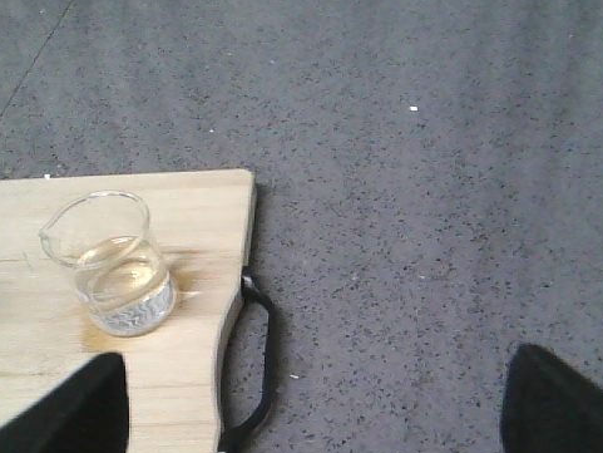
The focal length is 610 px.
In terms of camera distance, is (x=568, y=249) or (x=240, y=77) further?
(x=240, y=77)

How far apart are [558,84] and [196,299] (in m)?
0.323

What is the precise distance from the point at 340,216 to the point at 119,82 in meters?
0.254

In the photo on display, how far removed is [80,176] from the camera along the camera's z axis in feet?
1.456

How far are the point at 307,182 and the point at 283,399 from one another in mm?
161

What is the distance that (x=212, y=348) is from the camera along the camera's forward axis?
309 millimetres

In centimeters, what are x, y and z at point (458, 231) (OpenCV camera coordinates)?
(9.6, 0.3, 37.1)

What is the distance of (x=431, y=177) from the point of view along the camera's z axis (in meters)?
0.408

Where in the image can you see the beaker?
(113,266)

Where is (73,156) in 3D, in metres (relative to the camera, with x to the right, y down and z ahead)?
(-0.168, -0.052, 0.462)

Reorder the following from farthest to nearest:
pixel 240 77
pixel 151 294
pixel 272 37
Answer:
pixel 272 37 → pixel 240 77 → pixel 151 294

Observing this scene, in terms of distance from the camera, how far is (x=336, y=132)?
0.452 m

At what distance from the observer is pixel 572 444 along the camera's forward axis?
8.9 cm

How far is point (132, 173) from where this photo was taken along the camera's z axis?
0.441m

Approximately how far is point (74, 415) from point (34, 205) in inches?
13.37

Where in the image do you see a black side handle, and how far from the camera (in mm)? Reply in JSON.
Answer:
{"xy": [271, 345], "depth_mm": 318}

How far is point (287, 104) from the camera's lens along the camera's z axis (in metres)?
0.482

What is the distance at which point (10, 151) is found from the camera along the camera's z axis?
1.557 ft

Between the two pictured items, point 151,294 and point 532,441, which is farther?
point 151,294
